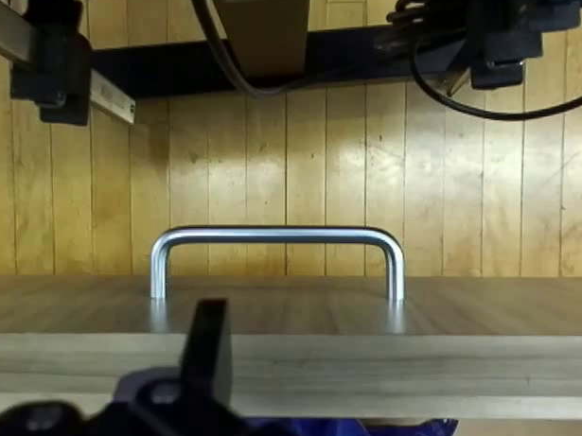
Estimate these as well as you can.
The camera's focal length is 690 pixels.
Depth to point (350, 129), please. 982 mm
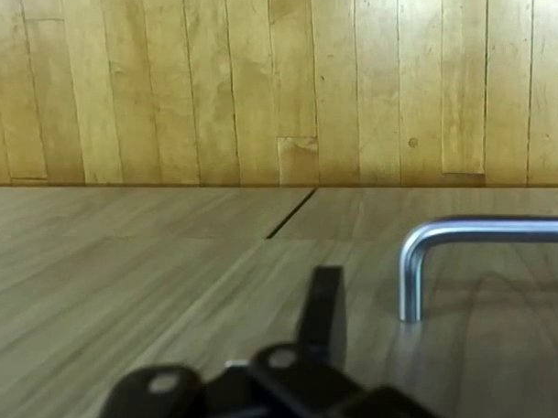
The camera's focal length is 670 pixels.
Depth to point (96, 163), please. 972 mm
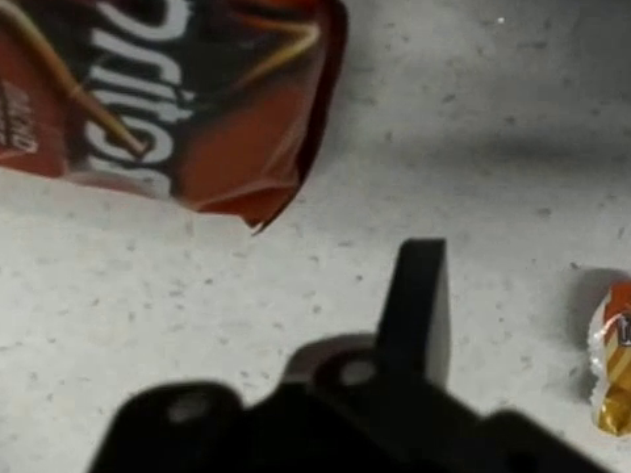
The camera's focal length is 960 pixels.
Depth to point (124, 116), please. 184 mm
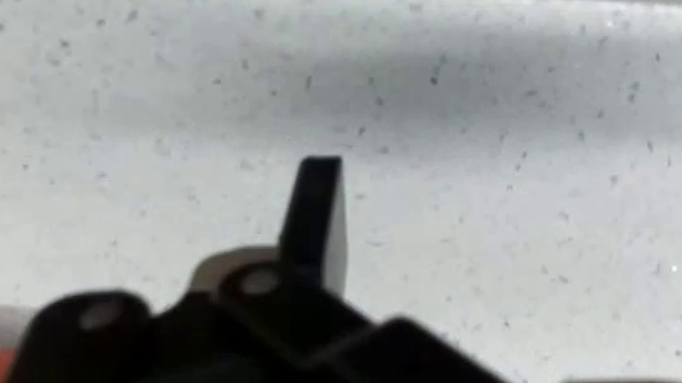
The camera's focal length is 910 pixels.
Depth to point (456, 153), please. 243 mm
